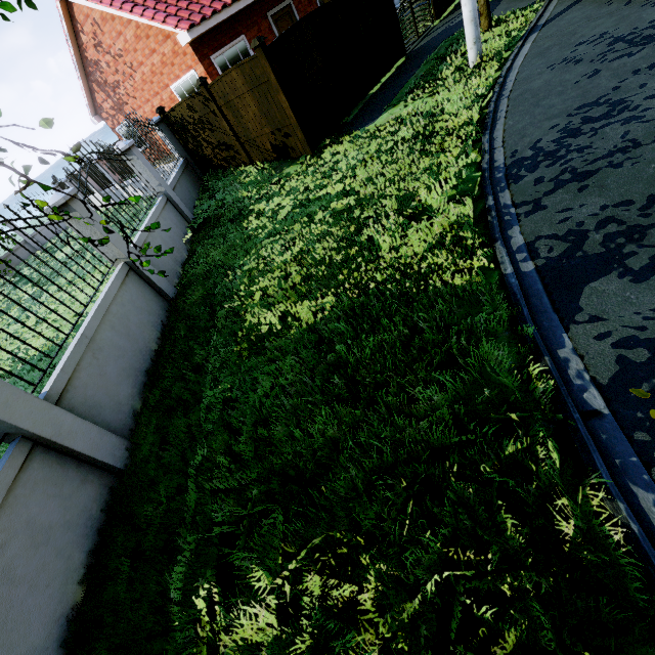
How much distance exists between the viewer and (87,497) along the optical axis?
3795 mm

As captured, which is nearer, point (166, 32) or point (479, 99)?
point (479, 99)

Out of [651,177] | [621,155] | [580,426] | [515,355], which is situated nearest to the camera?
[580,426]

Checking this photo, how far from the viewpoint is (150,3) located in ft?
36.9

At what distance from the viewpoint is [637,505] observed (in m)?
2.01

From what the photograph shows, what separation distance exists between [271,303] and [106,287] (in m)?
2.98

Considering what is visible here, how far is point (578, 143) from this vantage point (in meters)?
4.41

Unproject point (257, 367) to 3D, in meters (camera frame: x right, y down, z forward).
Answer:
(-0.90, 0.52, 4.18)

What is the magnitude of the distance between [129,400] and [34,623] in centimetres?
255

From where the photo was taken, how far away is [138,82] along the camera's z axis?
1403 cm

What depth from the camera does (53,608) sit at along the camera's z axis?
3098 millimetres

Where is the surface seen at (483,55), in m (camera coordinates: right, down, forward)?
(3.65, -6.36, 7.66)

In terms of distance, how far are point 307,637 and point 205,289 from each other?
18.8 feet

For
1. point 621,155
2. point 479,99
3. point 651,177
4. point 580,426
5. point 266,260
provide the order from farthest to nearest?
point 479,99, point 266,260, point 621,155, point 651,177, point 580,426

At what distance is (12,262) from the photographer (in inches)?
845

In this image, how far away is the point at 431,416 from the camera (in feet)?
9.73

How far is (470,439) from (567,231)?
259cm

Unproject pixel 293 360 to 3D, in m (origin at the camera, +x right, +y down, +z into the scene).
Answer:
(-0.41, 0.40, 3.90)

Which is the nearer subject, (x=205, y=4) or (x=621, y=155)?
(x=621, y=155)

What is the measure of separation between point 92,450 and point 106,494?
58 cm

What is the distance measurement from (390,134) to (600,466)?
7568 millimetres

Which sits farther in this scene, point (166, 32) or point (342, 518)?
point (166, 32)

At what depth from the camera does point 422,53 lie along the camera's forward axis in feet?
34.8
